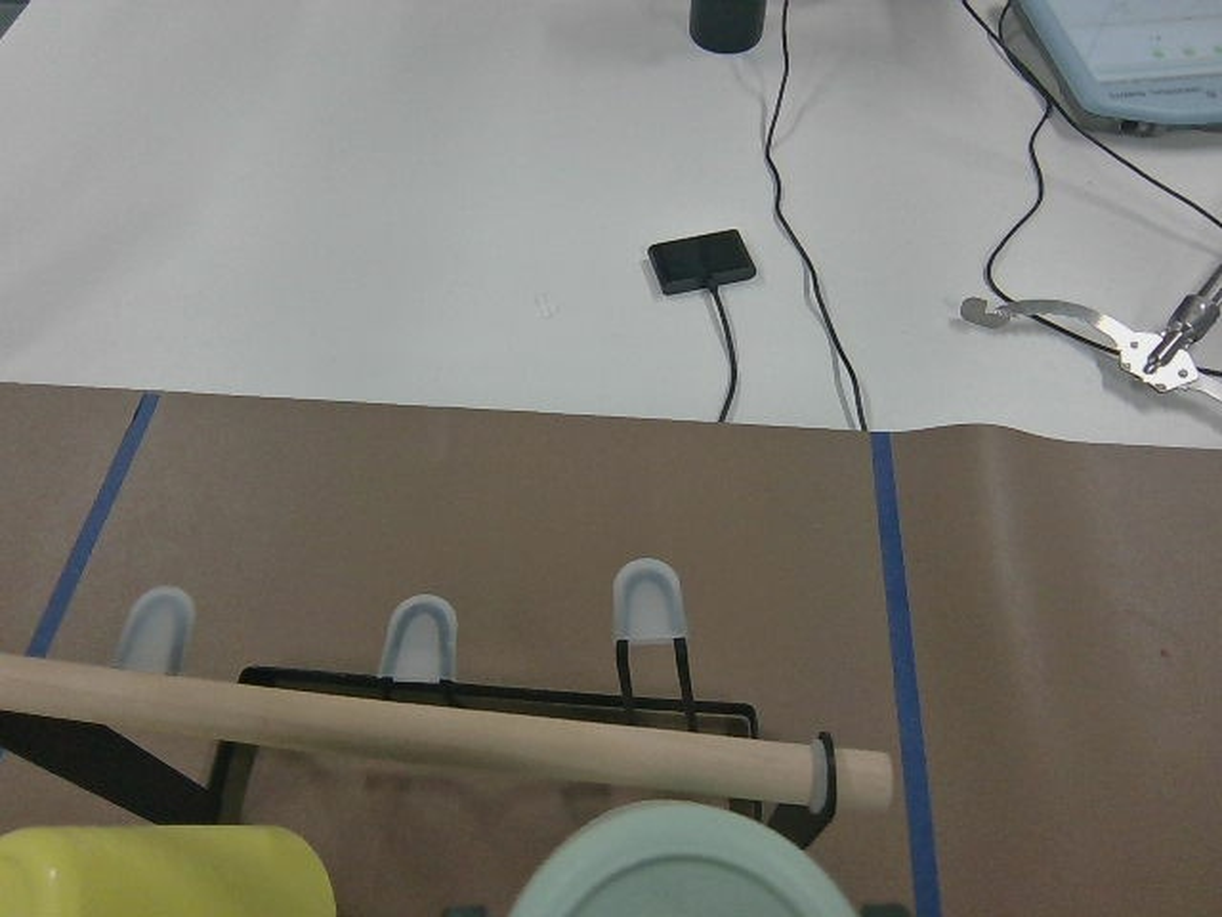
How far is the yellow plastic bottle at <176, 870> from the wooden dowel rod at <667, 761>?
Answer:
about 13.5 cm
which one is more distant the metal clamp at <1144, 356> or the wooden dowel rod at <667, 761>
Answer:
the metal clamp
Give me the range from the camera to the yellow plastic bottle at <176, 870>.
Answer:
about 23.2 cm
